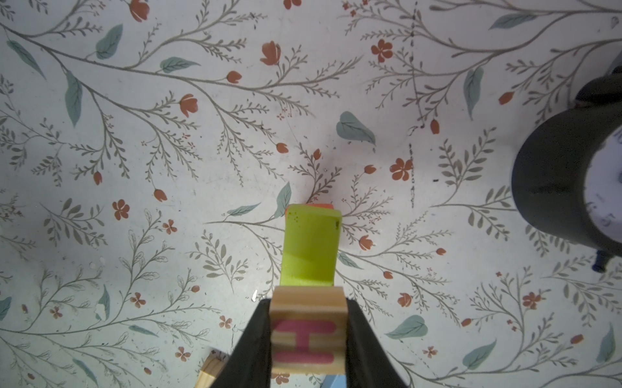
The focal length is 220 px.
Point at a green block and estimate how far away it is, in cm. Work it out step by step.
Pixel: (312, 224)
Endpoints: (284, 244), (337, 248)
Span in pixels = sqrt((337 - 284)^2 + (248 - 244)^2) = 53 px
Physical span ≈ 2.9 cm
Depth = focal length * physical span / span in pixels = 220 * 2.9 / 53 = 12.0 cm
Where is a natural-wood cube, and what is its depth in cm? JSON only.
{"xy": [307, 310], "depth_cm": 8.4}
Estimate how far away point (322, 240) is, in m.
0.115
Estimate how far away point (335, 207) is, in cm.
17.4
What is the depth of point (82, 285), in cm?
20.1
